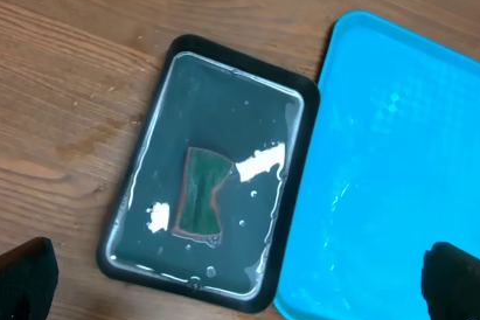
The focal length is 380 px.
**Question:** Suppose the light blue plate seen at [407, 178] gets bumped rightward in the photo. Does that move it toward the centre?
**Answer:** No

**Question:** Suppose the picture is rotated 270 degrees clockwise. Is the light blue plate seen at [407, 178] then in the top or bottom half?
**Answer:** Top

